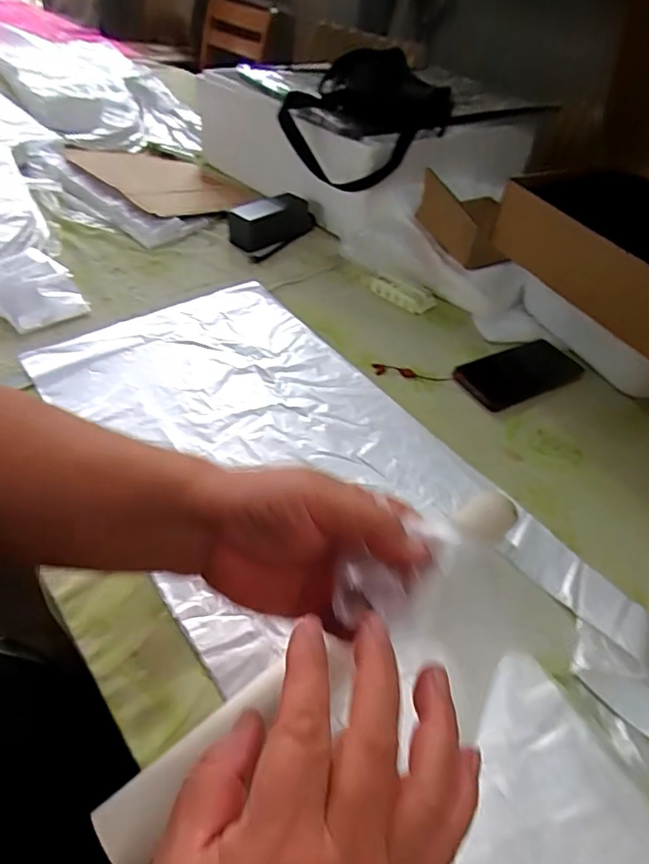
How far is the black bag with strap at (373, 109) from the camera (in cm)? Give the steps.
Edges: (322, 181), (445, 86)
Physical size parallel to the image plane ≈ 22.8 cm
Size in the image = √((445 − 322)² + (181 − 86)²) = 155 px
Focal length ≈ 500 px
Distance = focal length × physical size / size in the image = 500 × 22.8 / 155 = 73.5 cm
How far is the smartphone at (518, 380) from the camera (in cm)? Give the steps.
Edges: (467, 392), (570, 357)
Physical size parallel to the image plane ≈ 13.5 cm
Size in the image = √((570 − 467)² + (392 − 357)²) = 109 px
Distance = focal length × physical size / size in the image = 500 × 13.5 / 109 = 61.9 cm
